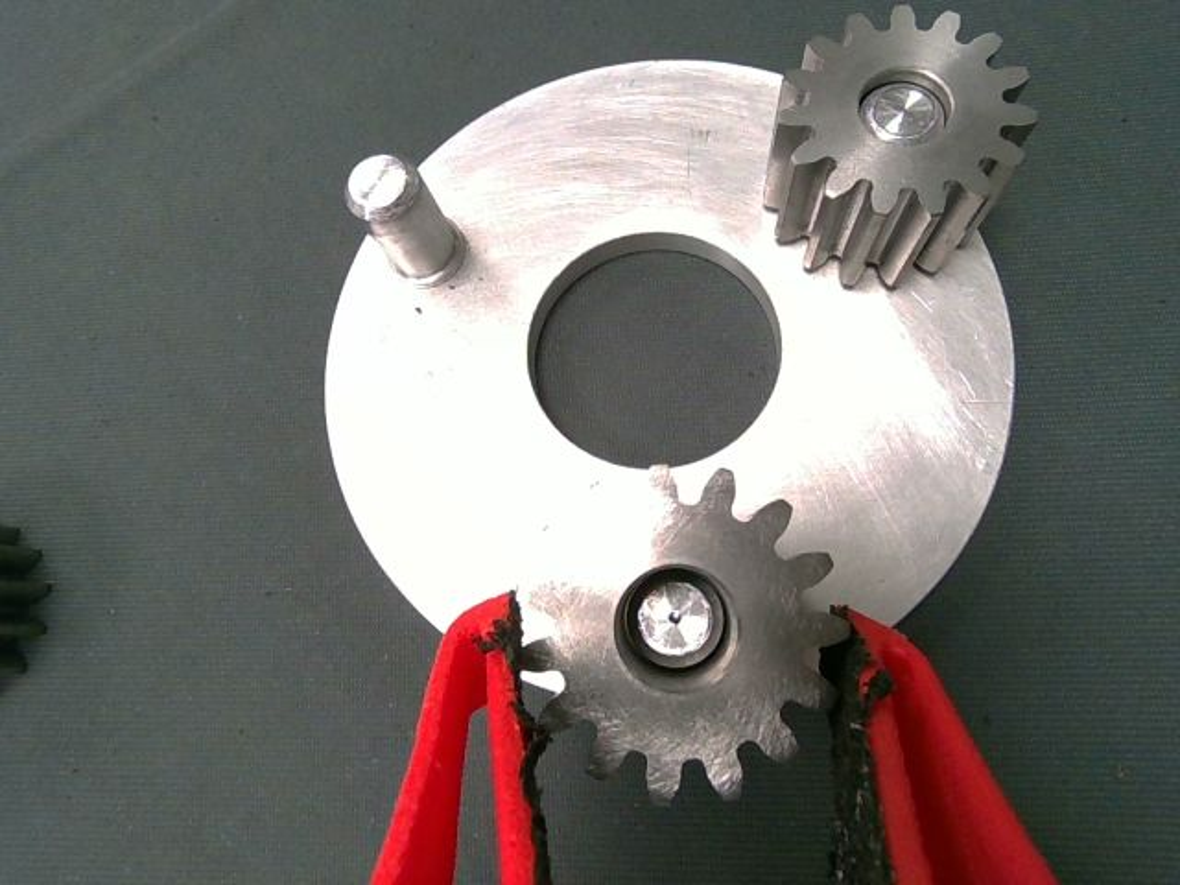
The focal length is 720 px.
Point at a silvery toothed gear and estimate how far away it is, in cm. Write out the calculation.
Position in the image: (898, 128)
Edge pixels: (784, 78), (990, 207)
Size in pixels = sqrt((990 - 784)**2 + (207 - 78)**2) = 243 px
True size ~ 4.1 cm
Distance from the camera = focal length * true size / size in pixels = 720 * 4.1 / 243 = 12.1 cm
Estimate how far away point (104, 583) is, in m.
0.15
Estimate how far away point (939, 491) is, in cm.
13.2
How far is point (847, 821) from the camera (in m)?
0.07
